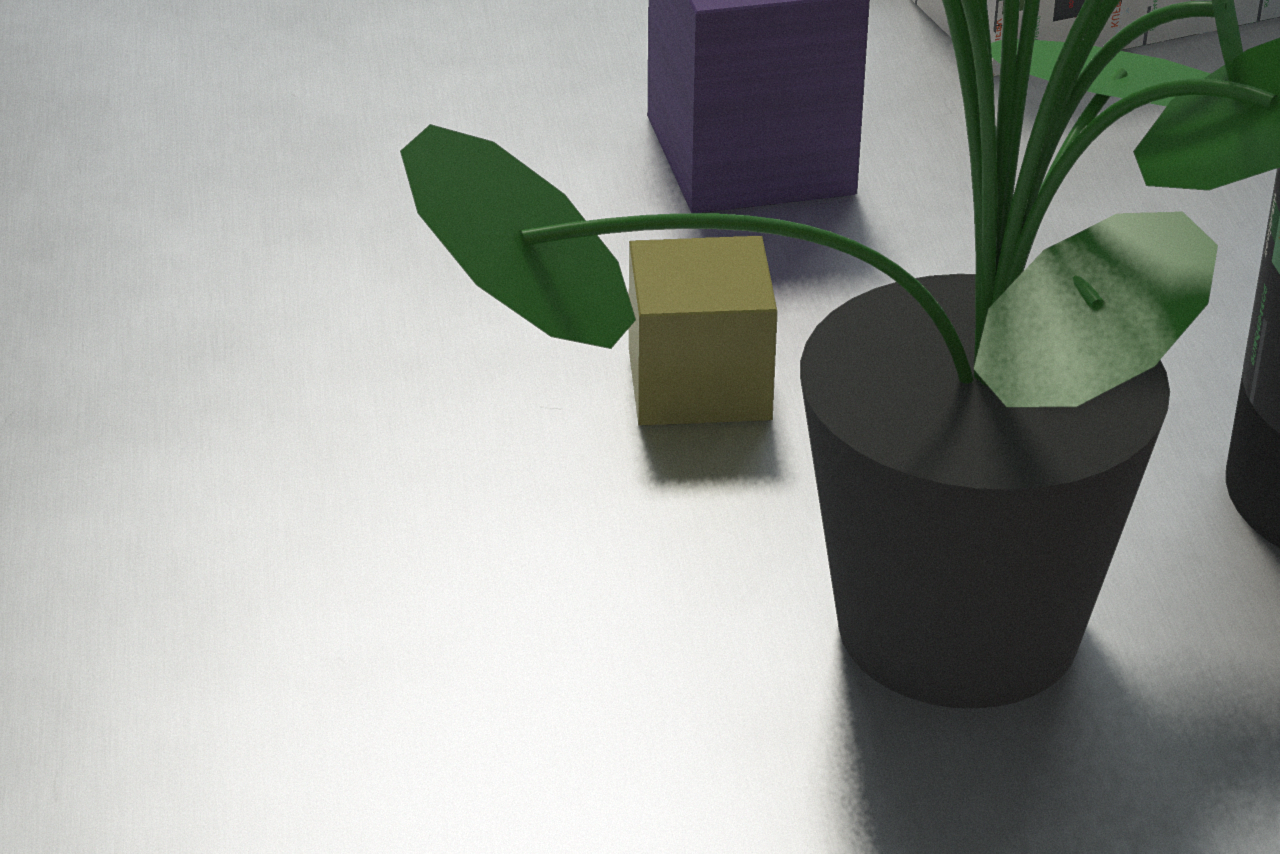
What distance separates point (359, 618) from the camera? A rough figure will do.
About 81 cm

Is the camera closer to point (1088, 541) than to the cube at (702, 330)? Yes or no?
Yes

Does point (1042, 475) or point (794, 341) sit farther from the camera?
Point (794, 341)

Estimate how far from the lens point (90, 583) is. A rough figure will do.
About 83 cm

